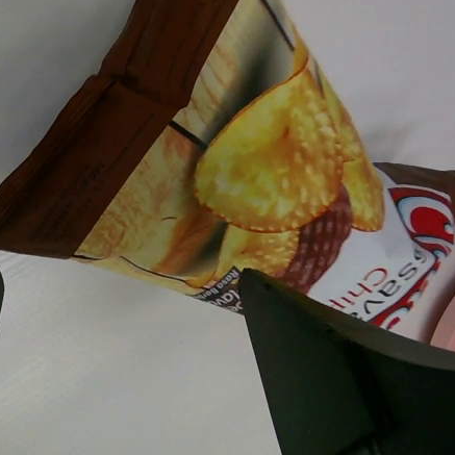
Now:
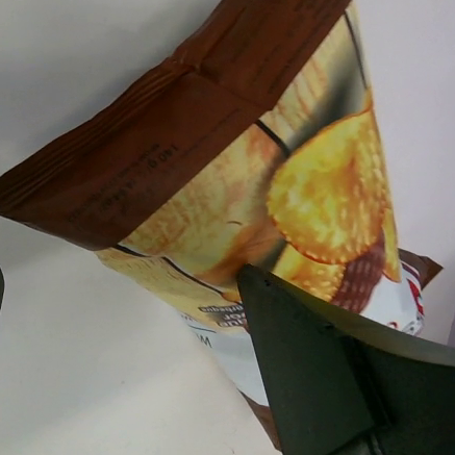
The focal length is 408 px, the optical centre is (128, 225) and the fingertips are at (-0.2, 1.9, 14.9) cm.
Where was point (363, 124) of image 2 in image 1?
[296, 88]
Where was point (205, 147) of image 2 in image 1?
[126, 158]
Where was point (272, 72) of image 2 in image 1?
[180, 68]
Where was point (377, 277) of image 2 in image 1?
[345, 232]
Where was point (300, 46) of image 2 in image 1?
[203, 35]
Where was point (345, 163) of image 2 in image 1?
[276, 136]
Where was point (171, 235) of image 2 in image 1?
[114, 240]
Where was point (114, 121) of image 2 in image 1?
[53, 149]
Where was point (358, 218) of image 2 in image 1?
[307, 182]
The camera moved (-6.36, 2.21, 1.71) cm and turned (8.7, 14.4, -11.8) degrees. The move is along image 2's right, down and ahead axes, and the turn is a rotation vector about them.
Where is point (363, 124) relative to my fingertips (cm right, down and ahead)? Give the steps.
Match in image 1: (296, 88)
Lens distortion: small
With the camera's turn undone = (296, 88) rotated by (-8.7, -14.4, 11.8) degrees = (198, 184)
Shift in x = 198 − 363 = -165 px
Pixels from centre = 198 − 128 = 70 px
Depth = (focal length × move right − pixels from centre × move ahead) ÷ shift = (408 × (-6.36) − 70 × 1.71) ÷ (-165) = (-2594.88 − 119.7) ÷ (-165) = -2714.58 ÷ (-165) = 16.5 cm
Right of the camera ≈ 9.7 cm
Down from the camera ≈ -4.1 cm
From the fingertips = (right, down, depth) − fingertips = (9.7, -4.1, 16.5) − (-0.2, 1.9, 14.9) = (9.9, -6.0, 1.6) cm
If I closed now, would that point be between the fingertips? no
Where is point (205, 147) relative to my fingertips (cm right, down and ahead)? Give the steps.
Match in image 1: (126, 158)
Lens distortion: small
With the camera's turn undone = (126, 158) rotated by (-8.7, -14.4, 11.8) degrees = (30, 210)
Shift in x = 30 − 205 = -175 px
Pixels from centre = 30 − 128 = -98 px
Depth = (focal length × move right − pixels from centre × move ahead) ÷ shift = (408 × (-6.36) − (-98) × 1.71) ÷ (-175) = (-2594.88 − (-167.58)) ÷ (-175) = -2427.3 ÷ (-175) = 13.9 cm
Right of the camera = (x − centre x) × depth ÷ focal length = (205 − 128) × 13.9 ÷ 408 = 2.6 cm
Down from the camera = (y − centre y) × depth ÷ focal length = (147 − 225) × 13.9 ÷ 408 = -2.7 cm
From the fingertips = (right, down, depth) − fingertips = (2.6, -2.7, 13.9) − (-0.2, 1.9, 14.9) = (2.8, -4.6, -1.0) cm
If I closed now, would that point be between the fingertips? no
